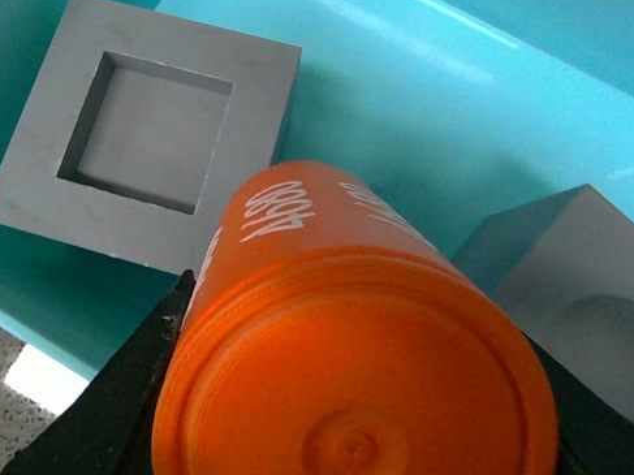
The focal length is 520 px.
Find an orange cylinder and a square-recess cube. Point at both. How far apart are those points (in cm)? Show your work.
Orange cylinder: pixel (340, 352), depth ~ 5.9 cm
Square-recess cube: pixel (154, 111), depth ~ 19.1 cm
Offset across the image ~ 6.4 cm
Depth offset = 19.1 - 5.9 = 13.2 cm
Straight-line distance = sqrt(offset across the image**2 + depth offset**2) = sqrt(6.4**2 + 13.2**2) = 14.7 cm
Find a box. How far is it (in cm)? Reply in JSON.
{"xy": [475, 3], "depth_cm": 26.8}
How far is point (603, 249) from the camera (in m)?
0.169
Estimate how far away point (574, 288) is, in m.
0.167
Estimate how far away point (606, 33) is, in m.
0.242
